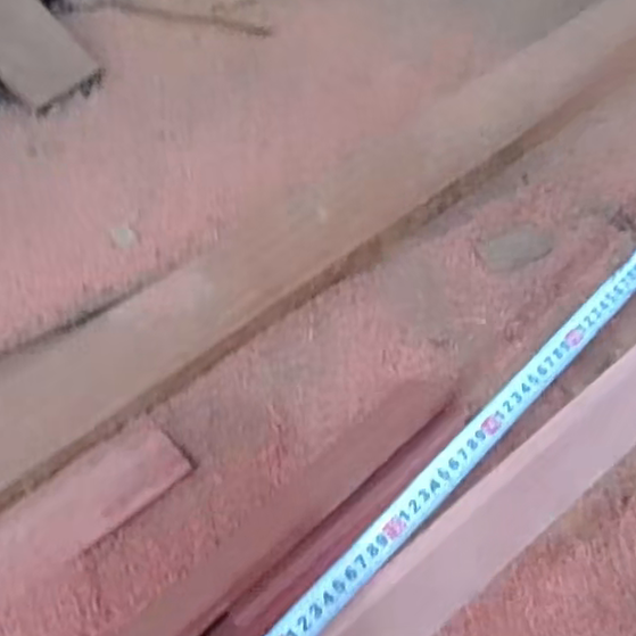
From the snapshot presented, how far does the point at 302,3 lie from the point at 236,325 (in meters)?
0.58

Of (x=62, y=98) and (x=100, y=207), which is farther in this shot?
(x=62, y=98)

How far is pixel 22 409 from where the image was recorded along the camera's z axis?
0.72 m

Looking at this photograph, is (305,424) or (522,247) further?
(522,247)

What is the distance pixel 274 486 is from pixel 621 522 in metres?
0.32

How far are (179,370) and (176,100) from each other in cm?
41.1

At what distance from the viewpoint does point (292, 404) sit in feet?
2.47

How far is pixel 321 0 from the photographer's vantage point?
44.80 inches

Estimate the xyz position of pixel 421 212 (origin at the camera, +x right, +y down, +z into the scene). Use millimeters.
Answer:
(120, -120, 879)

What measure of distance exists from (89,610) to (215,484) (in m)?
0.15

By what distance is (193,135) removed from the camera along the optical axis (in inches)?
38.26

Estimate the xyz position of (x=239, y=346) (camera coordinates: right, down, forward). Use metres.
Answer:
(-0.079, 0.031, 0.788)

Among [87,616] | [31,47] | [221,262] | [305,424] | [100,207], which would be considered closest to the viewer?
[87,616]

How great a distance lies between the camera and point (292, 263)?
0.81m

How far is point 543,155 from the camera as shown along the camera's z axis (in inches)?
36.93

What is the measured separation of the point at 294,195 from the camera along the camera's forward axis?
887mm

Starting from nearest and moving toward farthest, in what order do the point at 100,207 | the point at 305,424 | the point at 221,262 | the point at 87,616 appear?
the point at 87,616
the point at 305,424
the point at 221,262
the point at 100,207

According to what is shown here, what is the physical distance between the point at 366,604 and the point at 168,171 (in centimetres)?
64.0

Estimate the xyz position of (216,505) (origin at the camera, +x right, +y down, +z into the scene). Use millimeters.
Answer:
(-92, 173, 694)

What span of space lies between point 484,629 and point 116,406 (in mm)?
391

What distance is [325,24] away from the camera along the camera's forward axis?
3.642 feet

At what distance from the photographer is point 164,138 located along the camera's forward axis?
0.97 m

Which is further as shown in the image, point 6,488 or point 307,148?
point 307,148
